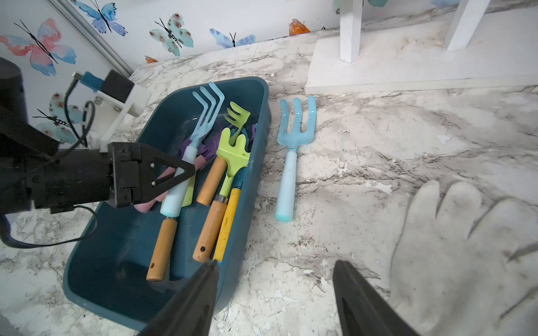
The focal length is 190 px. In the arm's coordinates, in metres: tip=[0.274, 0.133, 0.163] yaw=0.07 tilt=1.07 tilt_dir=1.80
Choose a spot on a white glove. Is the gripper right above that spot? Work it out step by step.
White glove: pixel (466, 247)
Going straight down, the gripper lands at: (308, 288)
Offset right in the image ≈ 0.165 m
Offset up in the image ≈ 0.033 m
Image right, in the arm's axes = (cos(yaw), sin(yaw)) = (cos(0.07), sin(0.07)) = (0.998, 0.070)
Image up, in the arm's axes = (-sin(yaw), cos(yaw)) = (-0.070, 0.998)
Move = offset right × image right + offset up × image up = 0.165 × (0.998, 0.070) + 0.033 × (-0.070, 0.998) = (0.162, 0.044) m
Target = tip + move = (0.274, 0.133) + (0.162, 0.044) = (0.436, 0.177) m
Length of the move = √(0.162² + 0.044²) = 0.168 m
Lined up (within 0.02 m)? 0.168 ≥ 0.02, so no
